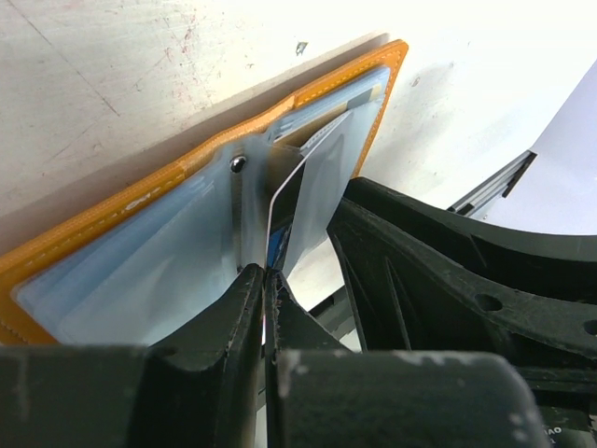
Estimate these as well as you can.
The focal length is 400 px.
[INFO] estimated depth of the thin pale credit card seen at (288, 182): 0.13m
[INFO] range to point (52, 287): 0.10m
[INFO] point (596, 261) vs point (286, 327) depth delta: 0.08m
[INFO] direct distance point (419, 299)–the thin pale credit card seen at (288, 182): 0.08m
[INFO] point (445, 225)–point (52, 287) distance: 0.16m
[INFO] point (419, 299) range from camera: 0.17m
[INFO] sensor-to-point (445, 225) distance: 0.19m
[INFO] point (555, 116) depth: 0.63m
